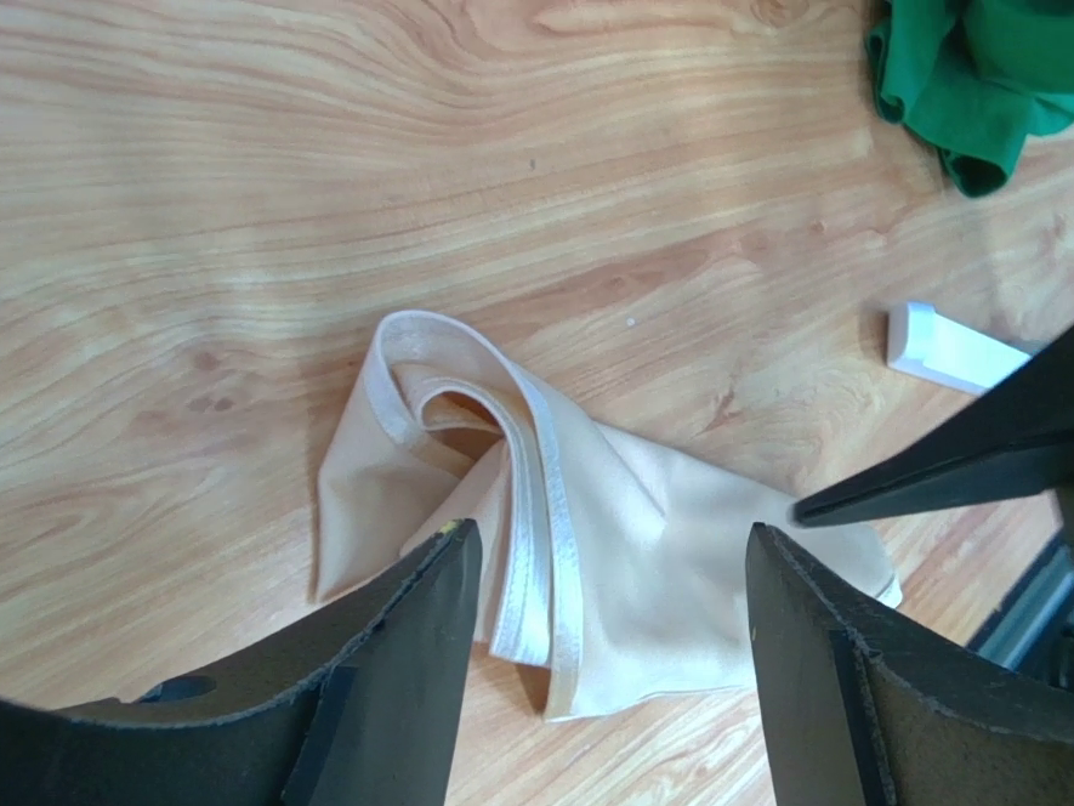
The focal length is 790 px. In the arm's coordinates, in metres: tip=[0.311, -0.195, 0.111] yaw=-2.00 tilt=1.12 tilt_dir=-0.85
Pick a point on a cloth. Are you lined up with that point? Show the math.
Cloth: pixel (613, 520)
Spot straight below the gripper: (389, 532)
Error right in the image ≈ 0.063 m
Error up in the image ≈ 0.004 m
Image right, in the arm's axes = (cos(yaw), sin(yaw)) = (cos(-2.00), sin(-2.00)) = (-0.416, -0.909)
Image up, in the arm's axes = (-sin(yaw), cos(yaw)) = (0.909, -0.416)
Move = error right × image right + error up × image up = 0.063 × (-0.416, -0.909) + 0.004 × (0.909, -0.416) = (-0.023, -0.059) m
Goal = tip + move = (0.311, -0.195) + (-0.023, -0.059) = (0.288, -0.254) m
Distance to move = √((-0.023)² + (-0.059)²) = 0.063 m
Lined up (within 0.02 m)? 0.063 ≥ 0.02, so no
